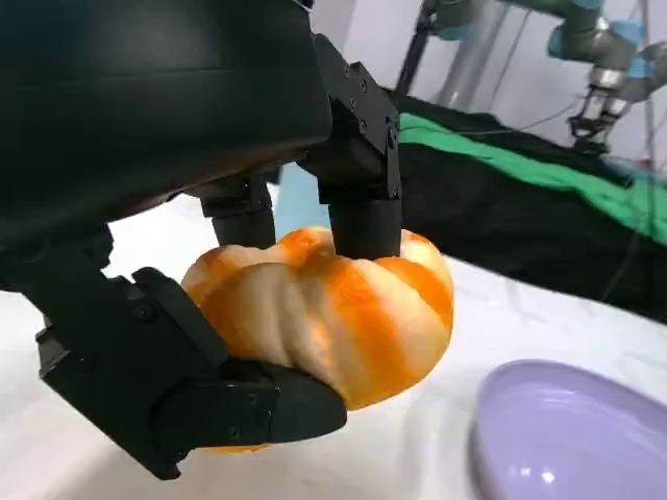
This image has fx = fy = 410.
### Taking depth into account, what's the distance between the spot at pixel x=548, y=394 and the spot at pixel x=143, y=472?
24.4 centimetres

### I'd like to know which is nearer the camera: the spot at pixel x=482, y=418 or the spot at pixel x=548, y=394.
the spot at pixel x=482, y=418

### How far from the camera would you say the spot at pixel x=143, y=472 is?
16.8 centimetres

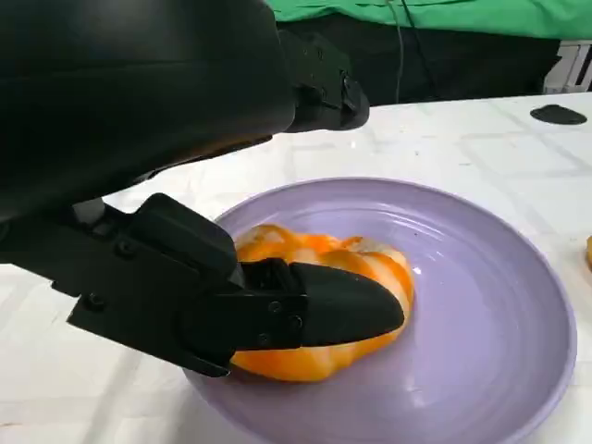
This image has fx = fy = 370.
### Taking depth into account, what's the distance between the spot at pixel x=383, y=141 and the spot at pixel x=371, y=32?
31.5 centimetres

### I'd like to know which is nearer the camera: the spot at pixel x=383, y=141 or the spot at pixel x=415, y=238.
the spot at pixel x=415, y=238

### How far from the camera would you say the spot at pixel x=425, y=209 is?
25.0 centimetres

